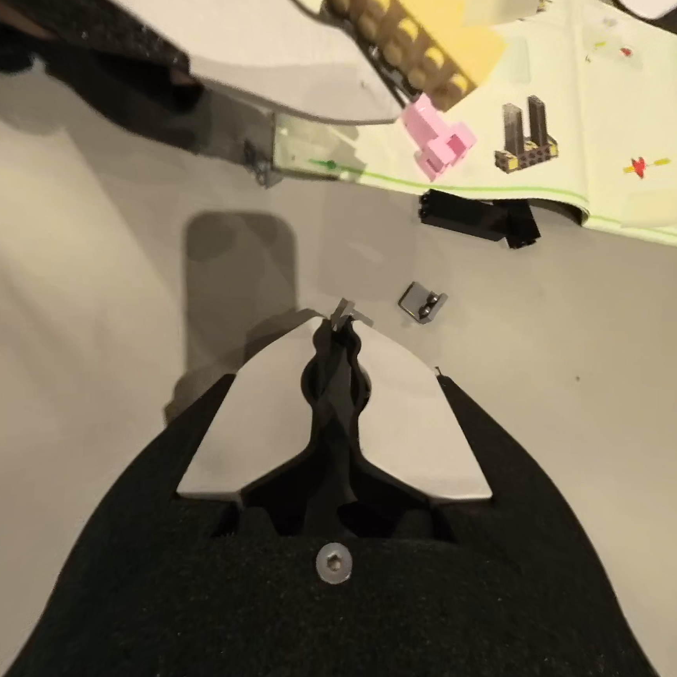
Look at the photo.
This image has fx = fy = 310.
Operator: From where this photo was taken, how far away is the spot at pixel x=517, y=138 in centimetres?
Robot: I'd estimate 18.1 centimeters.
Operator: From where this photo was taken, how far away is the spot at pixel x=623, y=386 in centimetres?
Robot: I'd estimate 19.0 centimeters.
Operator: From where this photo was taken, how far away is the spot at pixel x=199, y=479 in centimetres?
Robot: I'd estimate 6.5 centimeters.
Operator: From where this photo was taken, how far away is the spot at pixel x=341, y=109 in centimetres?
Robot: I'd estimate 8.8 centimeters.
Operator: From where this photo was taken, how far away is the spot at pixel x=320, y=251 in centimetres?
Robot: I'd estimate 15.5 centimeters.
Operator: From where this photo was taken, how far away is the spot at pixel x=675, y=500 in centimetres?
Robot: I'd estimate 18.6 centimeters.
Operator: The spot at pixel x=341, y=109 from the spot at pixel x=675, y=500, distance in centimetres?
Robot: It's about 27.4 centimeters.
Operator: Report the depth value at the spot at pixel x=606, y=23. Answer in centimetres.
Robot: Around 23.3 centimeters.
